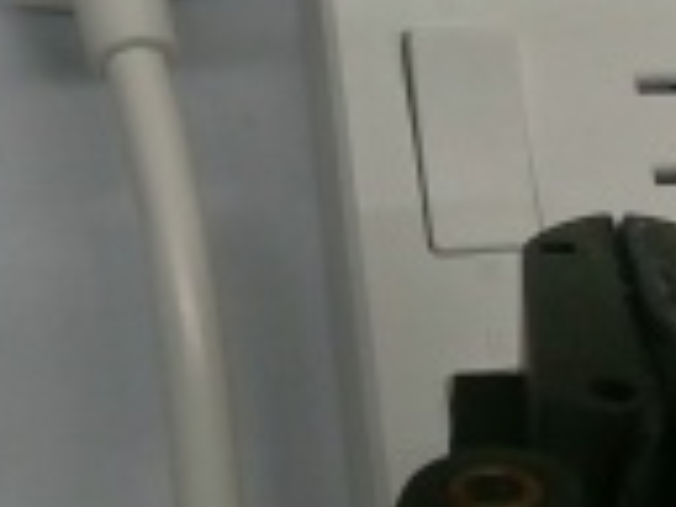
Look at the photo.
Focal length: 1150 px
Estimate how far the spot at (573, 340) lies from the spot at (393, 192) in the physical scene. About 55 millimetres apart.
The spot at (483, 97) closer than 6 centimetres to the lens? No
